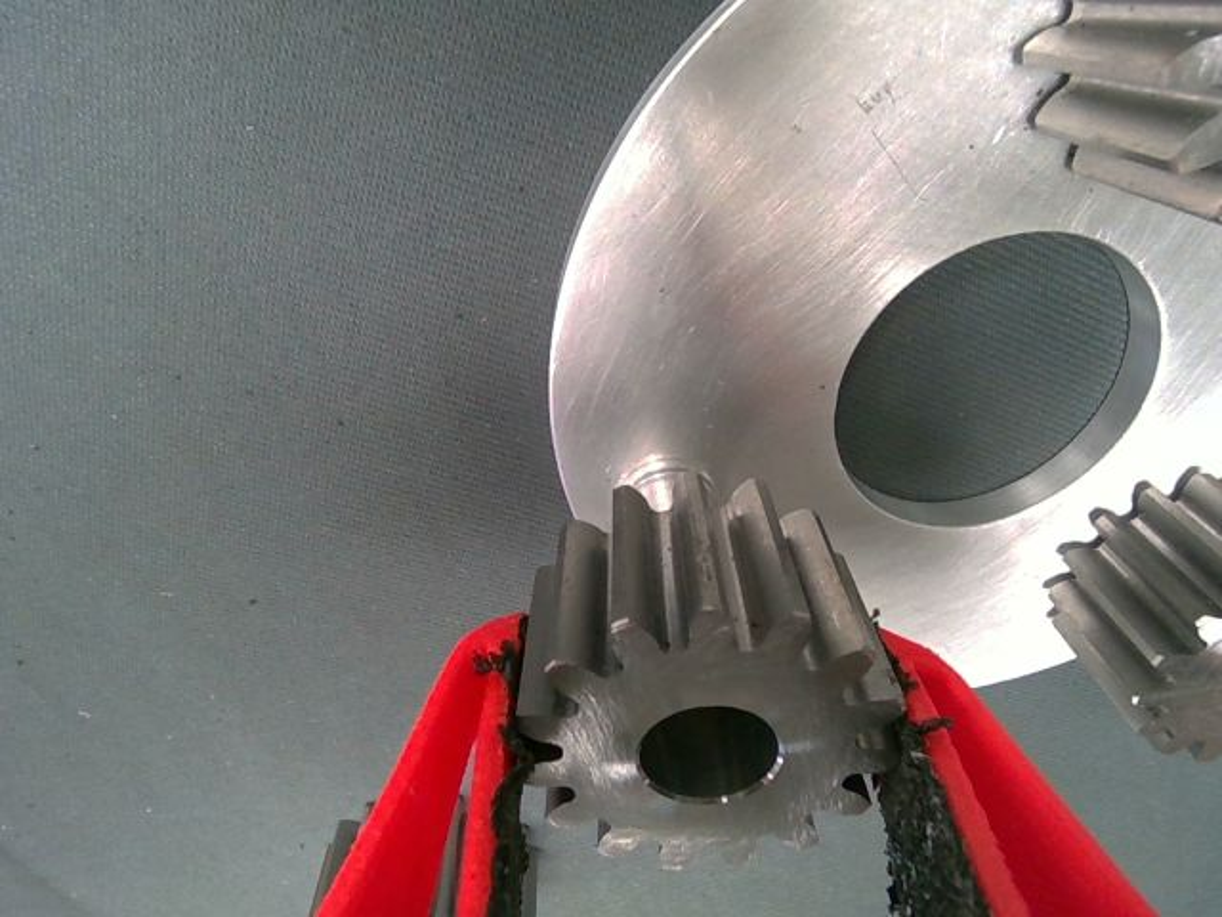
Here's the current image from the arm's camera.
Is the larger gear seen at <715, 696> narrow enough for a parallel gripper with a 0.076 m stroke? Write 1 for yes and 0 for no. 1
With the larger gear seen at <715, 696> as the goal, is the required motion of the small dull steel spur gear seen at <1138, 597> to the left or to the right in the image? left
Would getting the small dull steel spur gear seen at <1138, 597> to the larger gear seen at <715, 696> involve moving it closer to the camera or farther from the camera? closer
